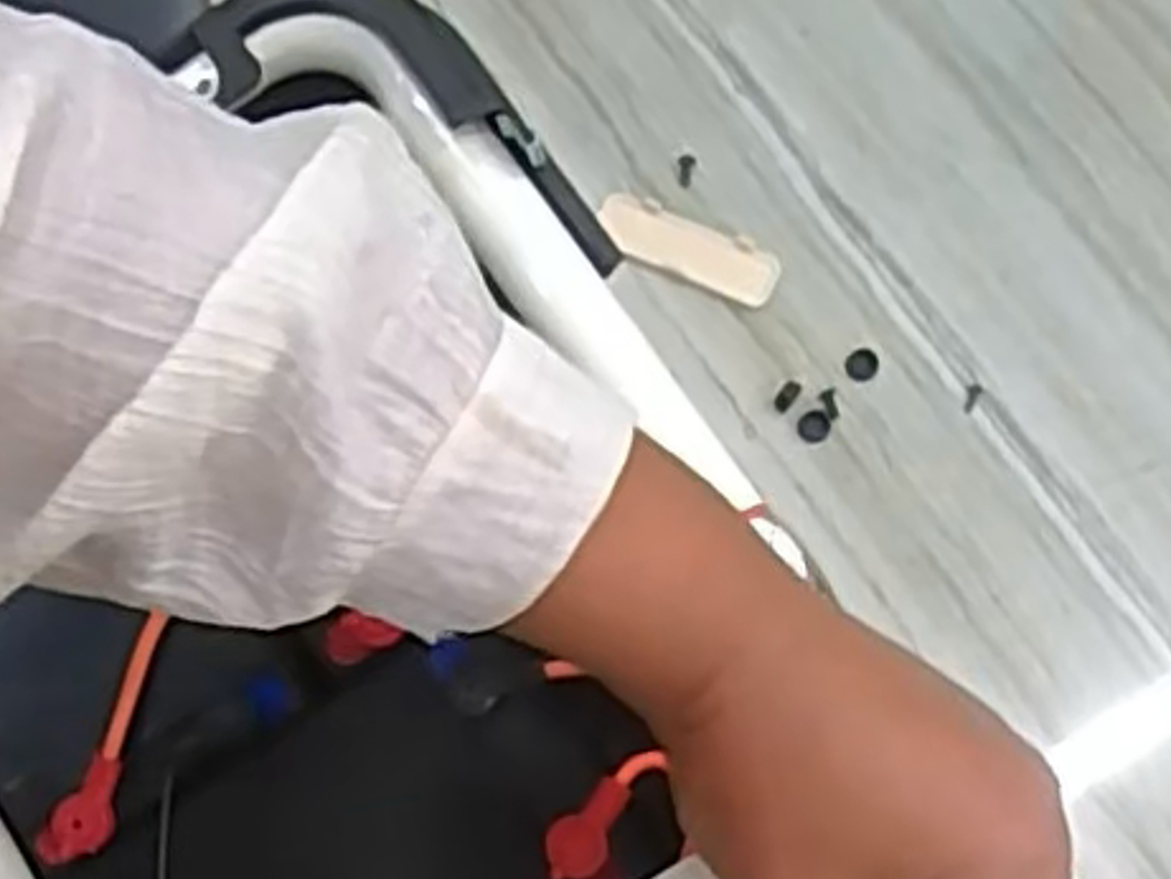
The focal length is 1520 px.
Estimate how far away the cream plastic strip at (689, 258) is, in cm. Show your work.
Edge pixels: (596, 209), (777, 286)
True size ≈ 9.7 cm
Size in the image = sqrt((777 - 596)^2 + (286 - 209)^2) = 197 px
Distance from the camera = focal length * true size / size in the image = 1520 * 9.7 / 197 = 74.8 cm
